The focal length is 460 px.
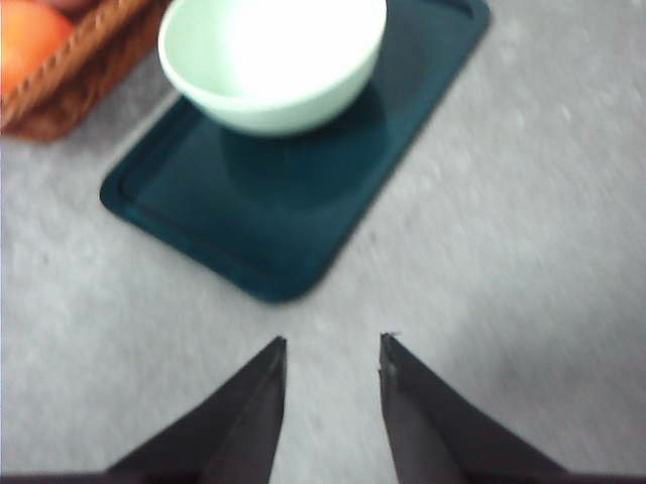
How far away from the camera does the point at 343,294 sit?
0.253 meters

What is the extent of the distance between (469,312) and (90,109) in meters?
0.299

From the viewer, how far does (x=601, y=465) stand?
20.4 centimetres

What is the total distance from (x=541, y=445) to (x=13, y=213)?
34.4cm

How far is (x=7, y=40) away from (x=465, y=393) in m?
0.340

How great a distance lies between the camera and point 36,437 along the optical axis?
0.240m

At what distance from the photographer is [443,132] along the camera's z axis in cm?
29.1

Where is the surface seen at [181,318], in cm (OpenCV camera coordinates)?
(-8.5, 4.4, 26.0)

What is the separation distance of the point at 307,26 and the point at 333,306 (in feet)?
0.629

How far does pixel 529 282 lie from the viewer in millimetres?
243

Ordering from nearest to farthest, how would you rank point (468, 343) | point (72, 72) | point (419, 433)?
1. point (419, 433)
2. point (468, 343)
3. point (72, 72)

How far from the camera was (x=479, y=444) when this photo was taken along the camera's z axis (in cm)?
7.4

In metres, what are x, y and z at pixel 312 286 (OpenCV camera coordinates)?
(-0.011, 0.026, 0.253)

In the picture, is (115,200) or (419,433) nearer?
(419,433)

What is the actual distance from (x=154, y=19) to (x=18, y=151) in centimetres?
13.9

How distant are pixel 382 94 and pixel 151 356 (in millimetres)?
216

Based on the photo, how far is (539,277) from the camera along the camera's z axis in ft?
0.798

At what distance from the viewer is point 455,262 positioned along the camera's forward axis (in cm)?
25.3

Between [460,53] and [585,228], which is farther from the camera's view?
[460,53]

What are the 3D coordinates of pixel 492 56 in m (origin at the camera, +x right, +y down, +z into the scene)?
(0.109, -0.125, 0.312)

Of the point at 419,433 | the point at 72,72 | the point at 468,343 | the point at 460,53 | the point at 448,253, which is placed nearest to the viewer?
the point at 419,433

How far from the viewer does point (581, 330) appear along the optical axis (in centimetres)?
22.9

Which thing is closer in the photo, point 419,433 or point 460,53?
point 419,433
